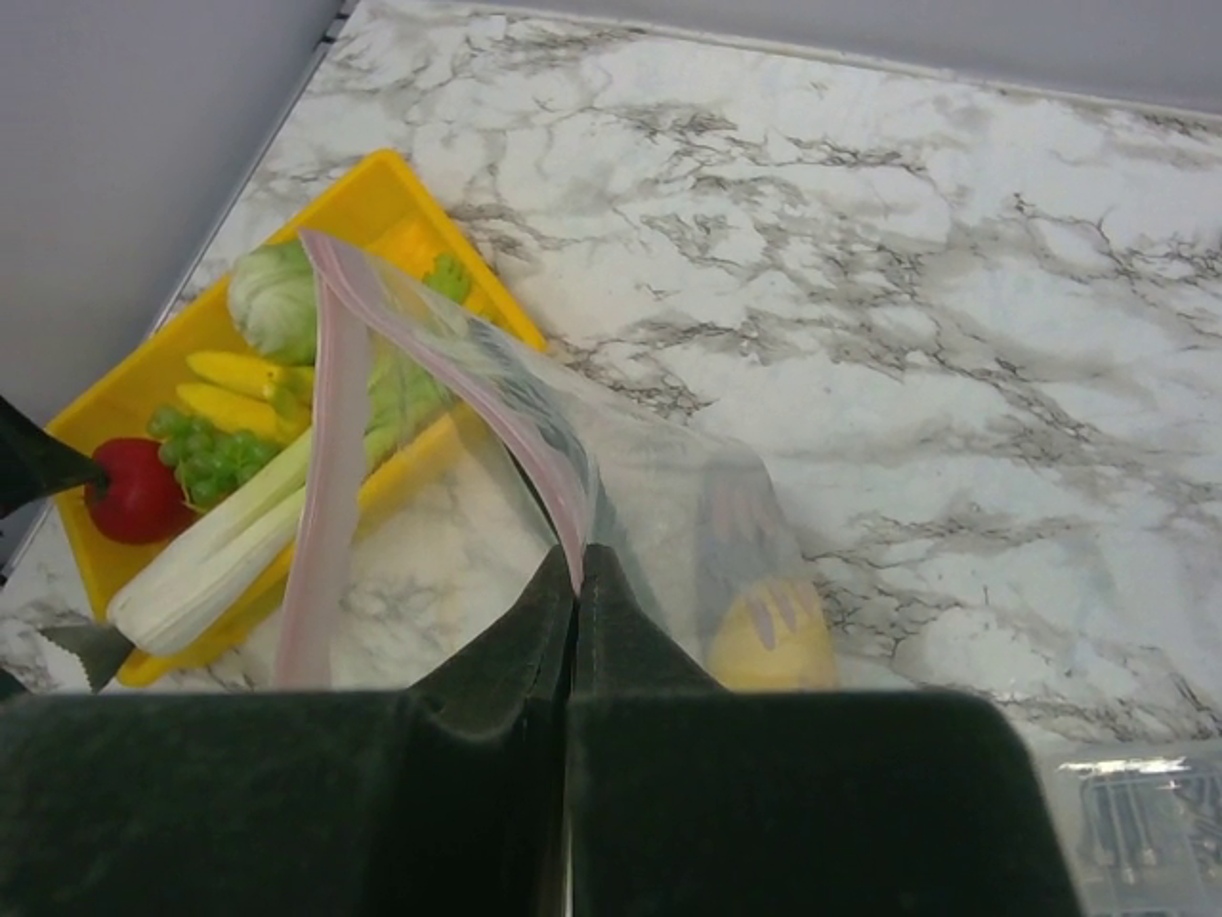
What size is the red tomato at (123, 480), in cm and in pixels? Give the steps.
Physical span ≈ 8.2 cm
Edge pixels: (104, 443), (156, 541)
Span in the image = √((156 - 104)² + (541 - 443)²) = 111 px
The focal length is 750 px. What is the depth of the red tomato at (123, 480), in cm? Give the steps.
Distance = focal length · physical span / span in the image = 750 · 8.2 / 111 = 55.4 cm
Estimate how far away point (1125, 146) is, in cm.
48.4
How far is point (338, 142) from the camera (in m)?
0.69
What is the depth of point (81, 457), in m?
0.51
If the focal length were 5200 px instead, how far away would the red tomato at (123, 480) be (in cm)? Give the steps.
Distance = focal length · physical span / span in the image = 5200 · 8.2 / 111 = 384.1 cm
